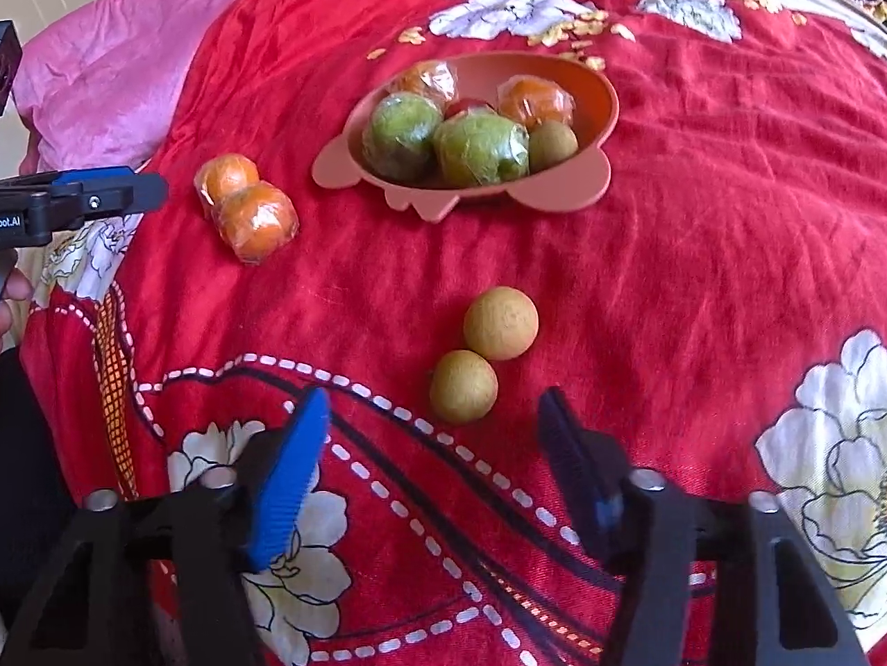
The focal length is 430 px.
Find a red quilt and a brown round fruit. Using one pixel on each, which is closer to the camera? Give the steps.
Red quilt: at (767, 308), depth ≈ 11.3 cm
Brown round fruit: at (500, 321), depth ≈ 13.7 cm
Depths: 11.3 < 13.7
Closer to the camera: red quilt
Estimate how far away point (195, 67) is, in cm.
34.3
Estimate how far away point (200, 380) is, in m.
0.17
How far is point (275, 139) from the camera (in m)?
0.28
